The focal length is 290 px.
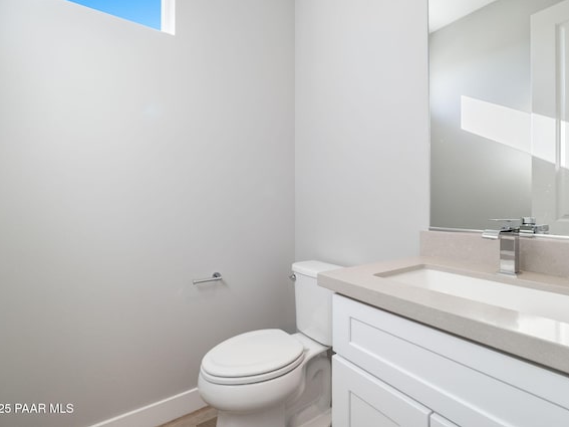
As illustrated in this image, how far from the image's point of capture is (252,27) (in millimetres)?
1749

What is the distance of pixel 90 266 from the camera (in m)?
1.33

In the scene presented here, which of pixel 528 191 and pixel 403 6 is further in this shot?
pixel 403 6

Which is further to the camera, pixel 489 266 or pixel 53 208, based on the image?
pixel 53 208

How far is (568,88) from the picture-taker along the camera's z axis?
2.66 feet

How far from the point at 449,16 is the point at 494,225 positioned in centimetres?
84

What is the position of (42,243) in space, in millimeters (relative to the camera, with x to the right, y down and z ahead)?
(-1011, 127, 1242)

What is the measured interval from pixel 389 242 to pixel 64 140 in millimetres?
1514

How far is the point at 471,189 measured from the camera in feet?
3.48

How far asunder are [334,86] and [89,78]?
3.92ft

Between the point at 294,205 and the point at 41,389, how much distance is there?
5.00 ft

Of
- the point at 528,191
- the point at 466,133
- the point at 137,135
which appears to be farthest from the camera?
the point at 137,135

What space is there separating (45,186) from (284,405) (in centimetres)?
139

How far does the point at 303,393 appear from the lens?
140 cm

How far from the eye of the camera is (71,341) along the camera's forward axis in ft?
4.25

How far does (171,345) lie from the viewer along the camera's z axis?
1530 millimetres

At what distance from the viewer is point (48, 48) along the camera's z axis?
123 centimetres

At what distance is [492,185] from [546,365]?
74 cm

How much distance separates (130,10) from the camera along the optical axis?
1.46 m

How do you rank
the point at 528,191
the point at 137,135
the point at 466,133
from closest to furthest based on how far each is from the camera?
the point at 528,191 → the point at 466,133 → the point at 137,135

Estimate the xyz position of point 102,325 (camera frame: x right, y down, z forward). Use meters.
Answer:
(-0.84, 0.52, 1.36)

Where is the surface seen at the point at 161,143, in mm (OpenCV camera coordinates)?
(-626, -358, 1486)

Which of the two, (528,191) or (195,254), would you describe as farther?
(195,254)
